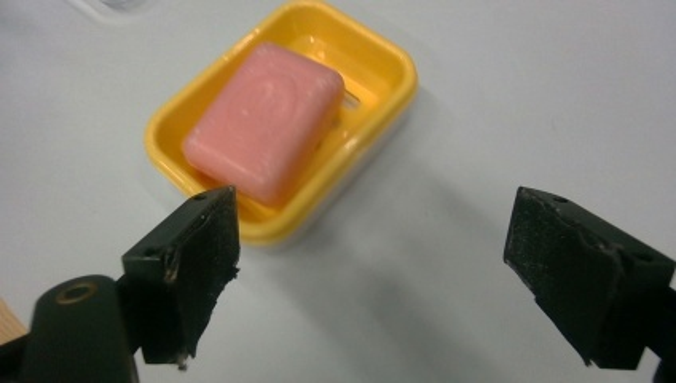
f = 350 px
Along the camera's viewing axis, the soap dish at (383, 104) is 17.2 cm out.
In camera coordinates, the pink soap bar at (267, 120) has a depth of 16.3 cm.
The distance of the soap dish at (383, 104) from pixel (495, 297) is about 11.1 cm.
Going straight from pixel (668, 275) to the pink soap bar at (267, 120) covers 14.5 cm.
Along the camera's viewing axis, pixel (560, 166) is 19.8 cm out.
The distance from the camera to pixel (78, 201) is 19.5 cm.
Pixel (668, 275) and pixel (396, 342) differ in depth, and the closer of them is pixel (668, 275).
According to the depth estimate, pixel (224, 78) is 18.7 cm from the camera.
